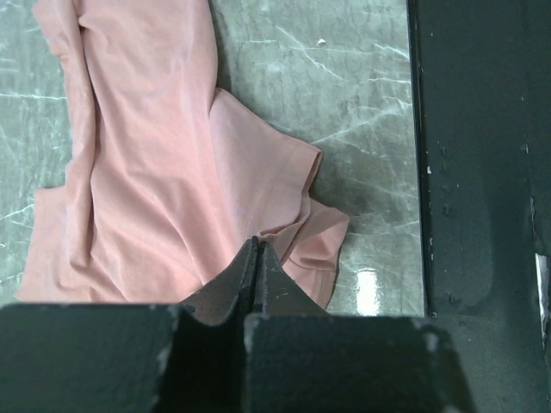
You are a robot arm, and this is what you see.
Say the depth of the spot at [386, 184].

approximately 262 mm

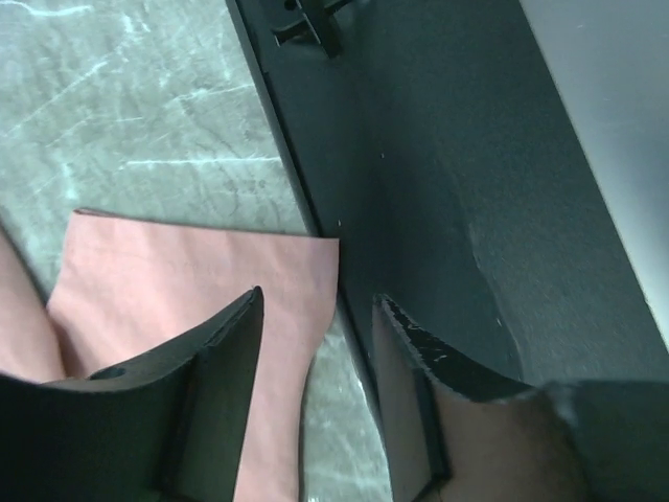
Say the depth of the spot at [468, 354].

approximately 177 mm

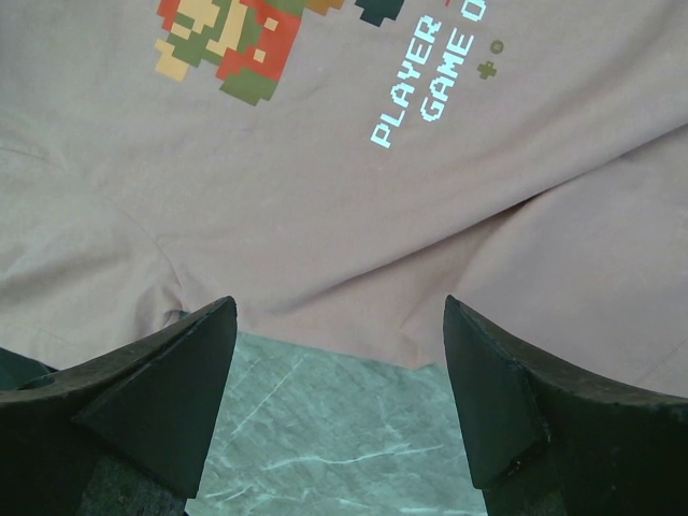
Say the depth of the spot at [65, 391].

approximately 70 mm

